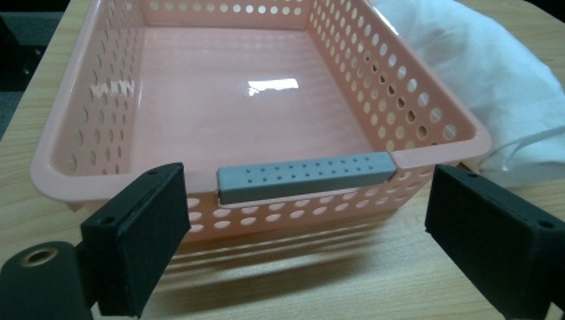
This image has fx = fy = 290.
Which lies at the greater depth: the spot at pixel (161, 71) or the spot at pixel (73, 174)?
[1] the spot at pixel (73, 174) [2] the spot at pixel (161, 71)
2

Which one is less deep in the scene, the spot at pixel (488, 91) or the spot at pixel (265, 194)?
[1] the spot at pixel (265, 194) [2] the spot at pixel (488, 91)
1

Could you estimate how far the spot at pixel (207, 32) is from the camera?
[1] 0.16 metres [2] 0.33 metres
2

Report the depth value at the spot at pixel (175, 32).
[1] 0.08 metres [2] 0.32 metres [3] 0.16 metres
2

